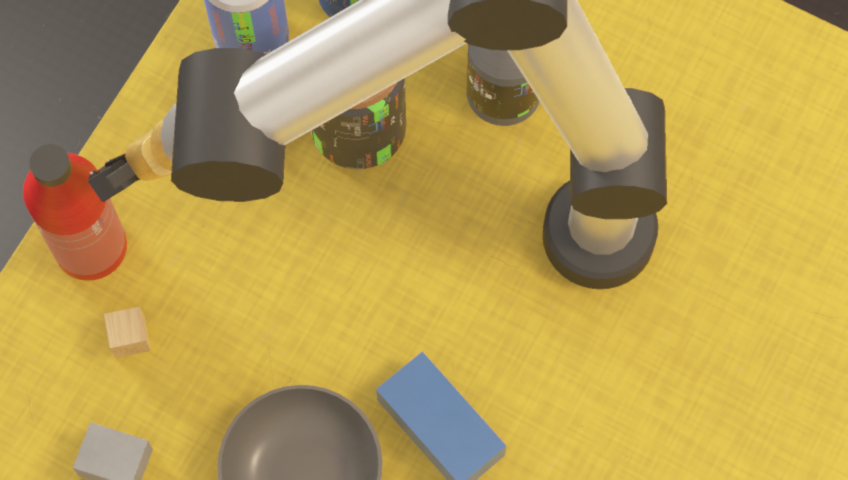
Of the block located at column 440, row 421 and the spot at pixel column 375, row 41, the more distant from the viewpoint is the block located at column 440, row 421.
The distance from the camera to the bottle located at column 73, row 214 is 4.9 ft.
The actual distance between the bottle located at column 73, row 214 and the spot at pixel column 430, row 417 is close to 1.1 ft.
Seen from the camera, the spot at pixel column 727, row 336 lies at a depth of 5.3 ft.
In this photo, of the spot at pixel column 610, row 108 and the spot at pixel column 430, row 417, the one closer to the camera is the spot at pixel column 610, row 108.
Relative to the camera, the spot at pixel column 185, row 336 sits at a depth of 5.3 ft.
